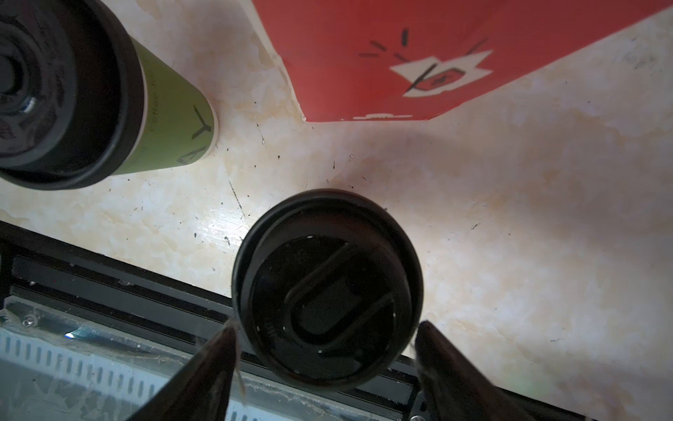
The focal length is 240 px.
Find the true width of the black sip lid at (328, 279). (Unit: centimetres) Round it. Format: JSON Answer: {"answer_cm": 8}
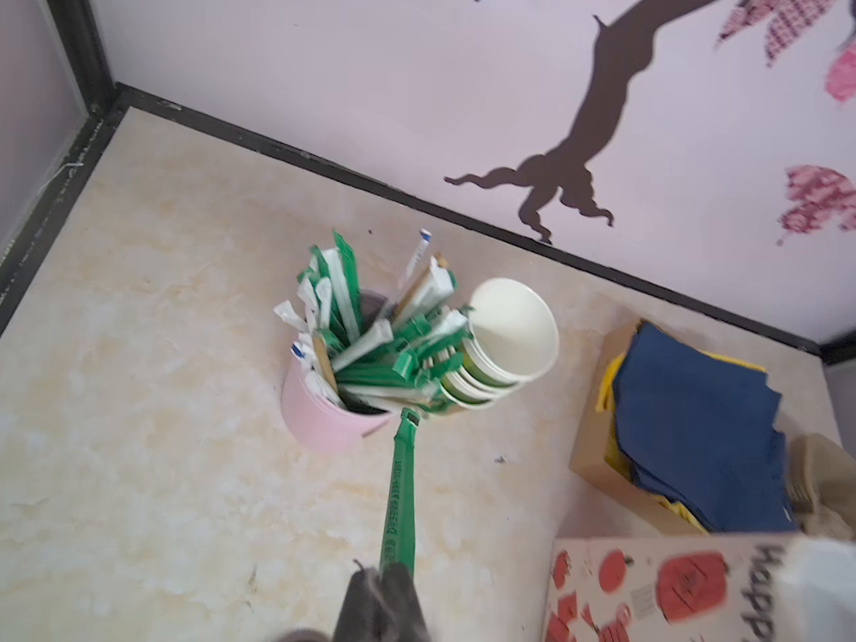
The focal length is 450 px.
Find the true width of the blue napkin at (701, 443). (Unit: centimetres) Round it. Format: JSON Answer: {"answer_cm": 23}
